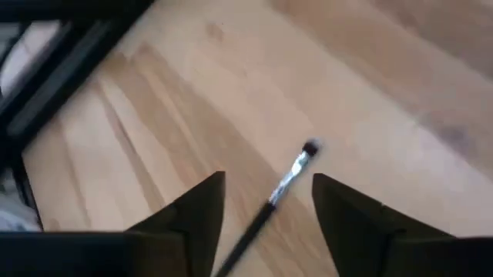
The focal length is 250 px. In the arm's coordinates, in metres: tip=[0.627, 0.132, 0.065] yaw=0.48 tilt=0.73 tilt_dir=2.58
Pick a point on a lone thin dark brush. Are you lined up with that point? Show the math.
Lone thin dark brush: at (286, 181)
Where the gripper would land if lowered straight down: (303, 190)
Gap right in the image ≈ -0.010 m
Gap up in the image ≈ 0.006 m
Image right, in the arm's axes = (cos(yaw), sin(yaw)) = (cos(0.48), sin(0.48)) = (0.887, 0.462)
Image up, in the arm's axes = (-sin(yaw), cos(yaw)) = (-0.462, 0.887)
Move = gap right · image right + gap up · image up = -0.010 · (0.887, 0.462) + 0.006 · (-0.462, 0.887) = (-0.012, 0.001) m
Target = tip + move = (0.627, 0.132) + (-0.012, 0.001) = (0.615, 0.133) m
Distance to move = √((-0.012)² + 0.001²) = 0.012 m
Lined up (within 0.02 m)? 0.012 < 0.02, so yes
